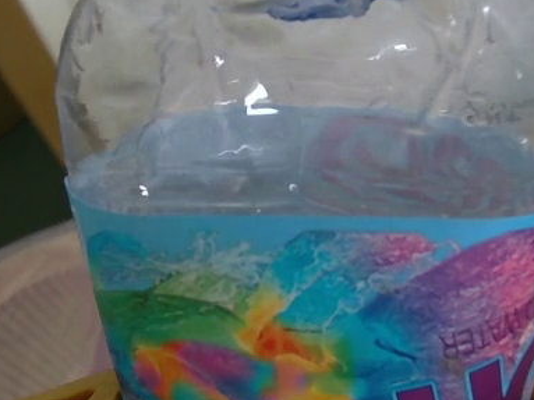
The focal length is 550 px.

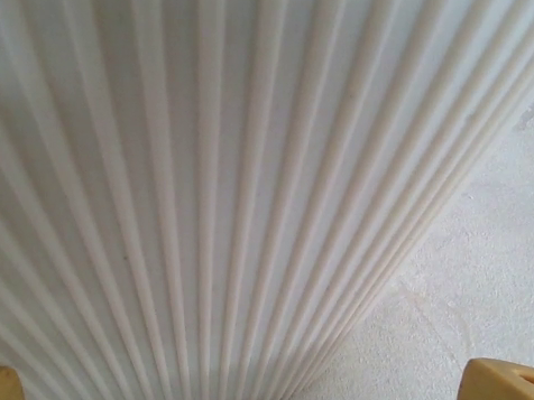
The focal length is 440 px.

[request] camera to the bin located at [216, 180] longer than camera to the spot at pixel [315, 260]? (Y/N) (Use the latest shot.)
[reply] N
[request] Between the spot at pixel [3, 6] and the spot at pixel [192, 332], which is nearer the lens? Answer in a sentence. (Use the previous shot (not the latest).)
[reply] The spot at pixel [192, 332] is the nearer one.
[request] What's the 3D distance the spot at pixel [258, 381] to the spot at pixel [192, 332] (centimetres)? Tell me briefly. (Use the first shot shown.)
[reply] approx 1.0 cm
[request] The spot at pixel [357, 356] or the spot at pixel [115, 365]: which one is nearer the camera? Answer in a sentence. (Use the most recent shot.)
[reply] The nearer one is the spot at pixel [115, 365].
